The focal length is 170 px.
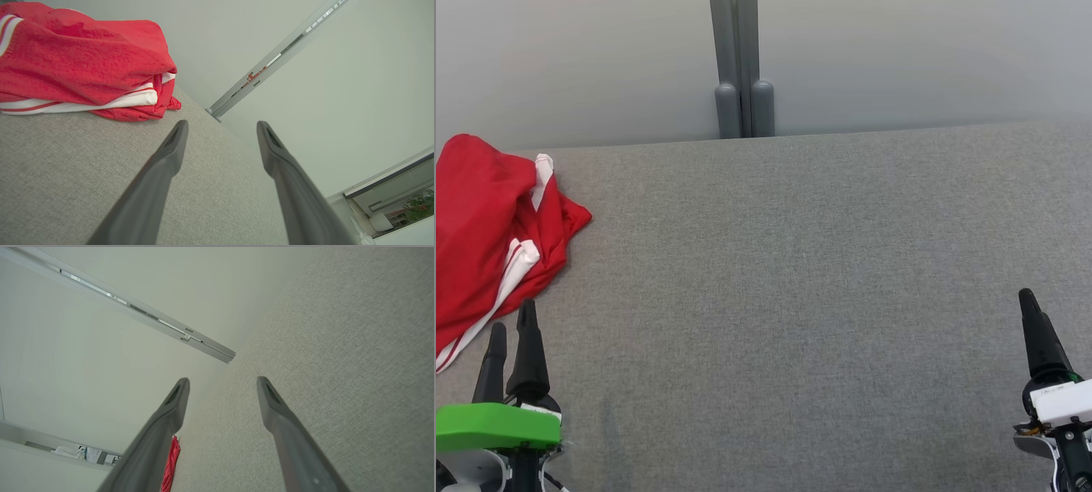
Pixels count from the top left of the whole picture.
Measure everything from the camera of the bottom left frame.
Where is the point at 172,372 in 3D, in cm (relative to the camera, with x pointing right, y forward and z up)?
(-22.1, 84.7, -1.9)

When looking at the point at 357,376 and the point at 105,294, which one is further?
the point at 105,294

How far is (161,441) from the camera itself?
0.231 ft

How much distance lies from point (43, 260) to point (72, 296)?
15.4cm

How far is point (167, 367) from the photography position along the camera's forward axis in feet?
2.721

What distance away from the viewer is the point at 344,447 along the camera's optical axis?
144 mm

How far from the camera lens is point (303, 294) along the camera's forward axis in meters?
0.290

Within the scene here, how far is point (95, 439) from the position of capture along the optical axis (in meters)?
1.071

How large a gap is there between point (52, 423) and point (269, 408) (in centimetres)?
140.7

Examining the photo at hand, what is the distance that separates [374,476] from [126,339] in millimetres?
846

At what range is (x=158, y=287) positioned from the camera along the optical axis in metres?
0.645

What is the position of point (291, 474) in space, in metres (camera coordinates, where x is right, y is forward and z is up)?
(0.029, 0.063, -0.040)

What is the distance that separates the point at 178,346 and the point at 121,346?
259 mm

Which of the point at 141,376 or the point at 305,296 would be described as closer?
the point at 305,296

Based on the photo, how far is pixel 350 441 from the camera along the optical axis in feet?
0.461

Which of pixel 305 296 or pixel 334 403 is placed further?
pixel 305 296

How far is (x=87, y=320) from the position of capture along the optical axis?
70.3 cm
